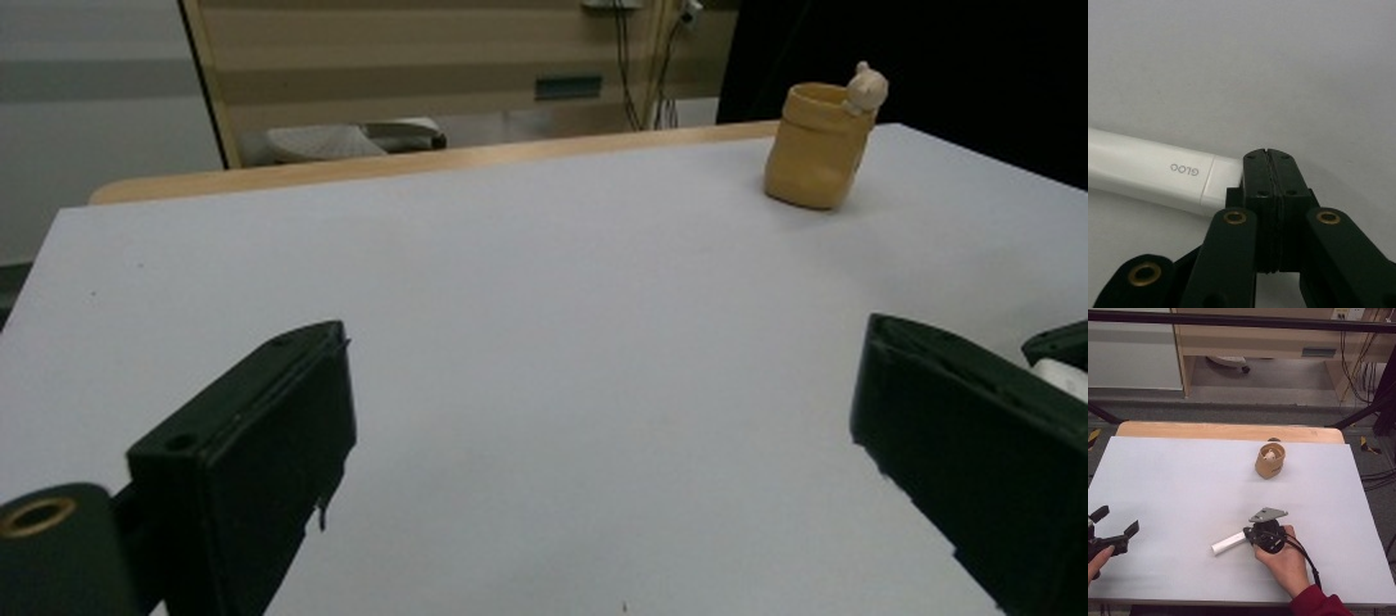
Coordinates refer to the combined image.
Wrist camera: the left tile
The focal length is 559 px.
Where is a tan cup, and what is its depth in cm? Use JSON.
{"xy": [817, 144], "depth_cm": 41.2}
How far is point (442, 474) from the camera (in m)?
0.21
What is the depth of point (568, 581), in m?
0.18
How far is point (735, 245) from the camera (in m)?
0.38
